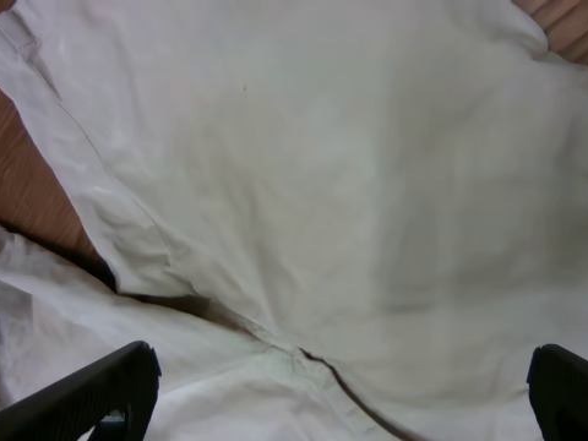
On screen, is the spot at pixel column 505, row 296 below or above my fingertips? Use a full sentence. In the frame, the spot at pixel column 505, row 296 is above the fingertips.
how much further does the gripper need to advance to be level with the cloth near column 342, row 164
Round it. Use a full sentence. Moving straight along its axis, the tool tip reaches the level of the cloth near column 342, row 164 after 16 cm.
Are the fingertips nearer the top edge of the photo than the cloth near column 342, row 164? No.
